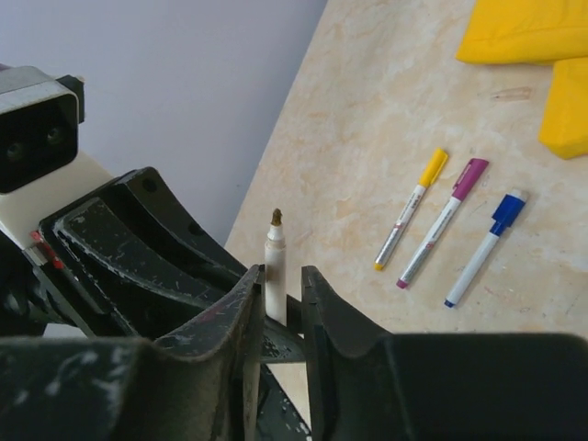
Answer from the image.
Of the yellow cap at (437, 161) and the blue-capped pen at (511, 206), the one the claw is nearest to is the blue-capped pen.
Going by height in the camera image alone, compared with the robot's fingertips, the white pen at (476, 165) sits higher.
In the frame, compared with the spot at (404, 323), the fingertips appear higher.
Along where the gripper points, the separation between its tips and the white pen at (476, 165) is 164 millimeters.
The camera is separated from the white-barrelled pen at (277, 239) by 137 millimeters.
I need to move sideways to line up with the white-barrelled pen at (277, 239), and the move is 3 millimeters to the left.
